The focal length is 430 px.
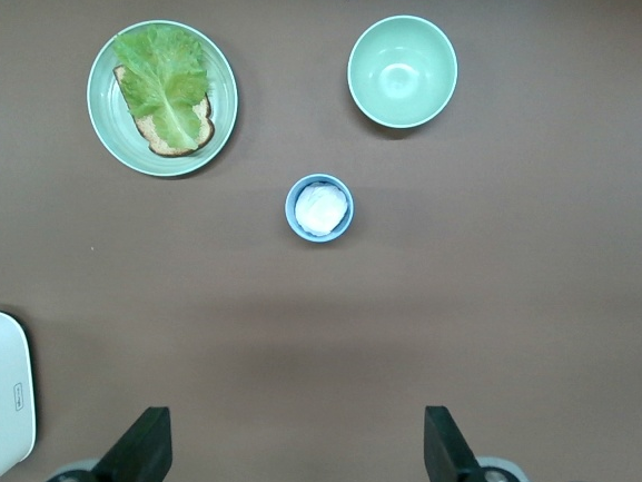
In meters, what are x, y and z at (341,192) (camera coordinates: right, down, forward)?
(0.026, -0.062, 0.548)

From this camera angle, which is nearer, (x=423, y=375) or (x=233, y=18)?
(x=233, y=18)

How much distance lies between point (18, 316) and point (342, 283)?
478mm

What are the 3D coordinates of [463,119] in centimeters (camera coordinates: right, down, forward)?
(19.4, -16.5, 58.9)

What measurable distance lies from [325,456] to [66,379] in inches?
15.97

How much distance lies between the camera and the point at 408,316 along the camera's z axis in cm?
61.6

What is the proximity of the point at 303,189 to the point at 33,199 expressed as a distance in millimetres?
390

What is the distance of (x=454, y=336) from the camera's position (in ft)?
2.02

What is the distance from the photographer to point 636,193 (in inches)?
23.29

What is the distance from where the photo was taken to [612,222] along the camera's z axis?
1.955ft

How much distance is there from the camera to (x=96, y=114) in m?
0.58

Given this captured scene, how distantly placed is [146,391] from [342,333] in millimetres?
305

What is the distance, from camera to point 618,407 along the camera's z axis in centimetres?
62.0

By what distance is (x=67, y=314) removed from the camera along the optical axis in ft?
2.06

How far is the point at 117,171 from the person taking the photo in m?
0.61

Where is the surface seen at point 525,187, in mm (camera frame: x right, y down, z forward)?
(284, -74, 595)

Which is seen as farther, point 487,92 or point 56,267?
point 56,267

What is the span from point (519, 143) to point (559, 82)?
0.10 meters

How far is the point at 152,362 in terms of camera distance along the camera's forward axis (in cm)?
63.2

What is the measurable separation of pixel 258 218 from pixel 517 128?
0.38 metres
